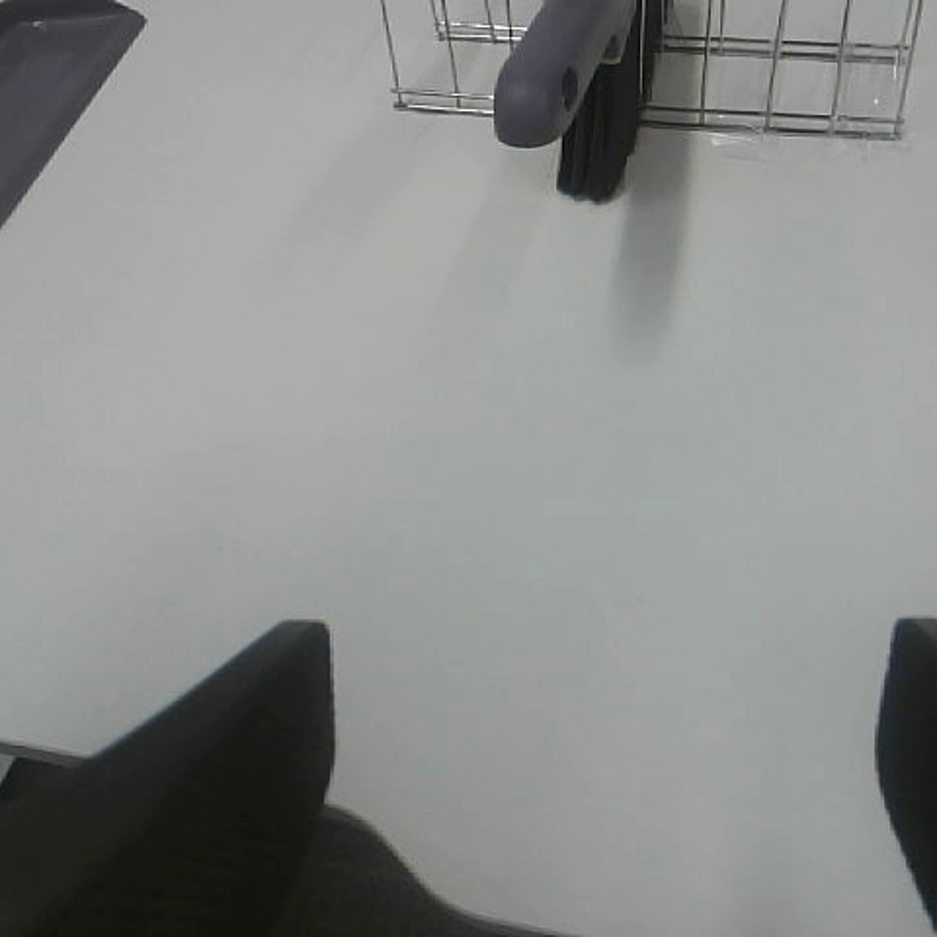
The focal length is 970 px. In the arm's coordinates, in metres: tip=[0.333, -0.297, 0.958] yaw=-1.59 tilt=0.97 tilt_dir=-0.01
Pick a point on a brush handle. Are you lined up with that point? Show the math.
Brush handle: at (572, 34)
Spot straight below the gripper: below the image
Gap right in the image ≈ -0.009 m
Gap up in the image ≈ 0.304 m
Image right, in the arm's axes = (cos(yaw), sin(yaw)) = (cos(-1.59), sin(-1.59)) = (-0.019, -1.000)
Image up, in the arm's axes = (-sin(yaw), cos(yaw)) = (1.000, -0.019)
Move = gap right × image right + gap up × image up = -0.009 × (-0.019, -1.000) + 0.304 × (1.000, -0.019) = (0.304, 0.003) m
Goal = tip + move = (0.333, -0.297) + (0.304, 0.003) = (0.637, -0.294) m
Length of the move = √(0.304² + 0.003²) = 0.304 m
Lined up (within 0.02 m)? 0.304 ≥ 0.02, so no
